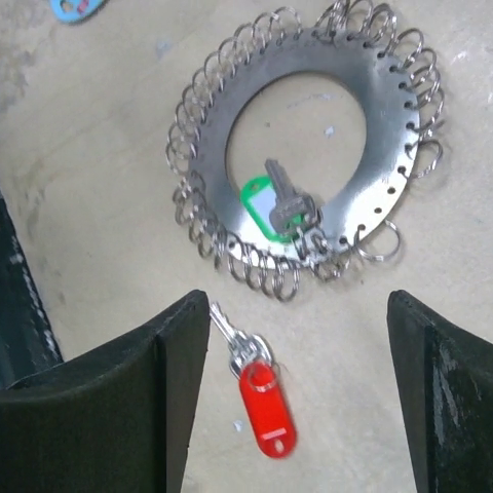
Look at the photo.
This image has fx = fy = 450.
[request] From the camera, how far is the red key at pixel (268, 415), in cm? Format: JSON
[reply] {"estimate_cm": 22.4}
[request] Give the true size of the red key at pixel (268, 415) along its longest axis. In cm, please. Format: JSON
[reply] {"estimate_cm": 4.9}
